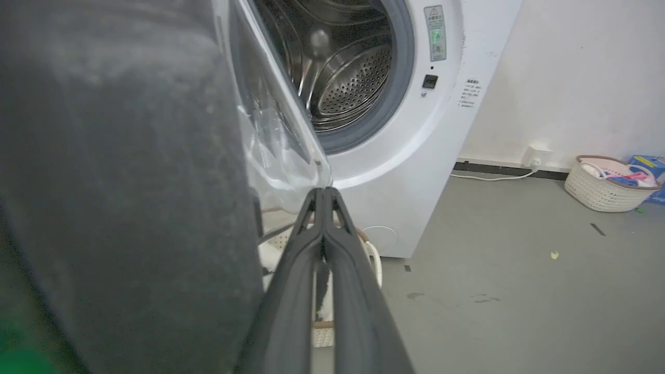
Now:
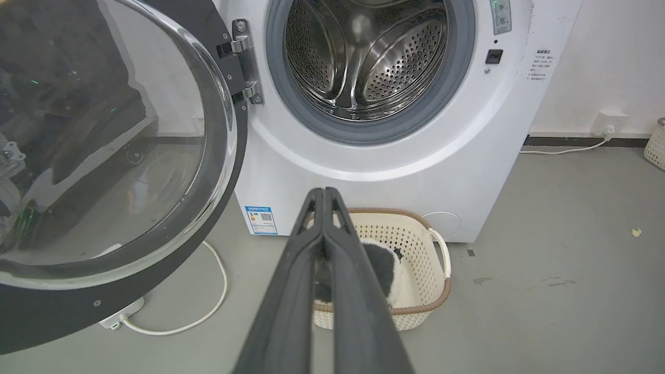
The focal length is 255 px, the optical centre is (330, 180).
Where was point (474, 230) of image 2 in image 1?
[410, 245]
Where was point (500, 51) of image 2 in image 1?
[435, 77]
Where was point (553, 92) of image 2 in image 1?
[490, 124]
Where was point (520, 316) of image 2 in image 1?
[448, 331]
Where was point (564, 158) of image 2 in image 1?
[498, 184]
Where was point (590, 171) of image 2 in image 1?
[518, 198]
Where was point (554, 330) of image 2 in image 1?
[478, 345]
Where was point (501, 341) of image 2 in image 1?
[428, 356]
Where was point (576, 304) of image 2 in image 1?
[499, 320]
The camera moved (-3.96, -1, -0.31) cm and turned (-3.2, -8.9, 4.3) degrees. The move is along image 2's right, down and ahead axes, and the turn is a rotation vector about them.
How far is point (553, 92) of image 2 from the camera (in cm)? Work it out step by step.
Match in image 1: (490, 124)
Lens distortion: too large to triangulate
Depth ≈ 89.2 cm
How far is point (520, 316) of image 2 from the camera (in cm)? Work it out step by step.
Match in image 1: (448, 331)
Lens distortion: too large to triangulate
Depth ≈ 53.5 cm
